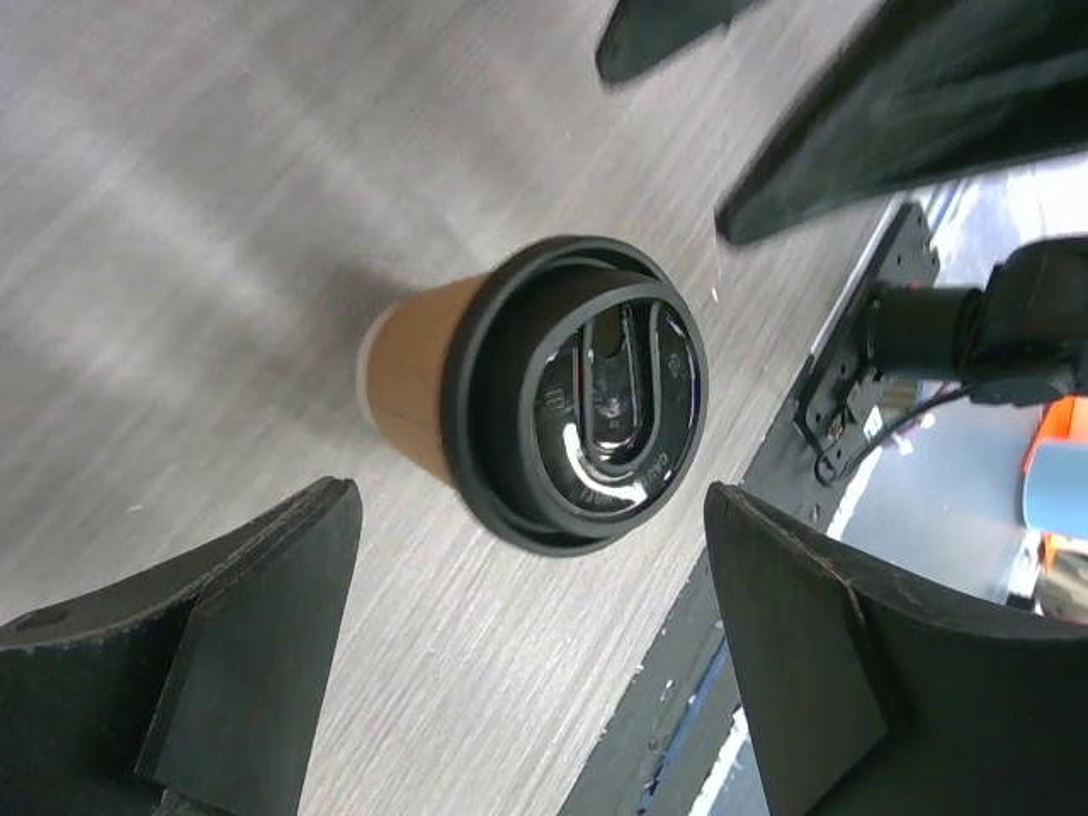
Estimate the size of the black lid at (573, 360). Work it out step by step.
Physical size ≈ 8.5 cm
Edges: (573, 238), (573, 553)
Apparent size = 553 − 238 = 315 px
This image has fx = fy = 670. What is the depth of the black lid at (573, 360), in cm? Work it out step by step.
Depth = focal length × physical size ÷ apparent size = 670 × 8.5 ÷ 315 = 18.1 cm
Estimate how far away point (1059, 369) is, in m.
0.346
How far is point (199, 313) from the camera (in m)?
0.205
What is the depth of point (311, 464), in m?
0.233
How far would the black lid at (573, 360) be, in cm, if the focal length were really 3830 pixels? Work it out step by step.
Depth = focal length × physical size ÷ apparent size = 3830 × 8.5 ÷ 315 = 103.3 cm
